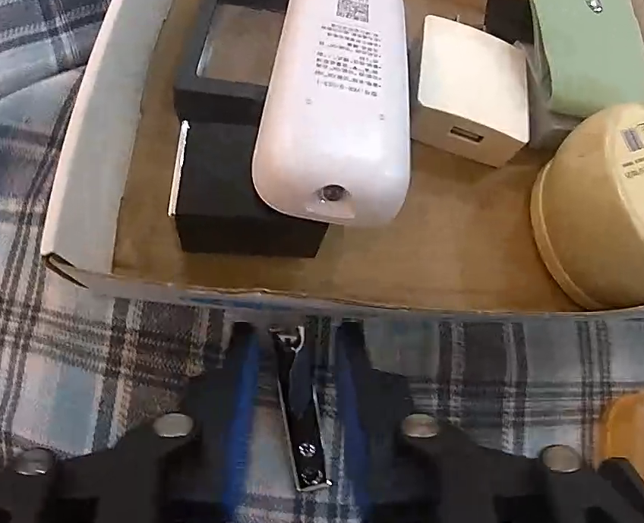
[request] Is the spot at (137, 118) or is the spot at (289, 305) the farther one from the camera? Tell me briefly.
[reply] The spot at (137, 118) is further away.
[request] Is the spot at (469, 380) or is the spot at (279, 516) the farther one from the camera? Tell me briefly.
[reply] The spot at (469, 380) is further away.
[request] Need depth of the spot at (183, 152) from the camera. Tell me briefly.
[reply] Roughly 11.7 centimeters.
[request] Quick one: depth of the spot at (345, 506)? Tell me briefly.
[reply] Looks like 12.4 centimeters.
